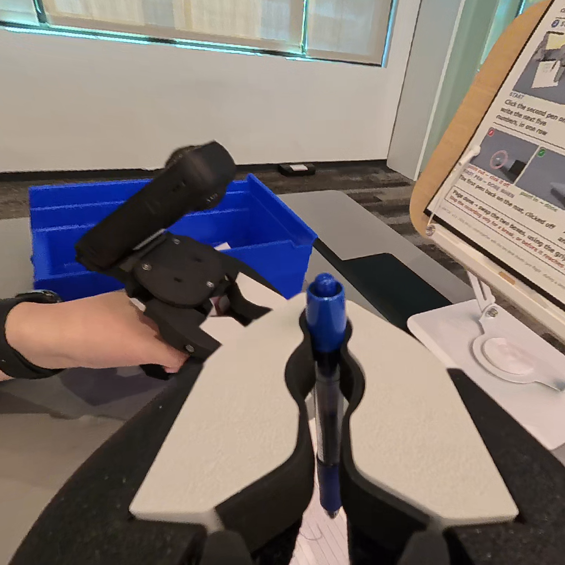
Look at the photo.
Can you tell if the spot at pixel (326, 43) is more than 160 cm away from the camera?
yes
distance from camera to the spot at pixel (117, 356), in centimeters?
29.1 cm
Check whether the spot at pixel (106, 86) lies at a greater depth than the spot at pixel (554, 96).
yes
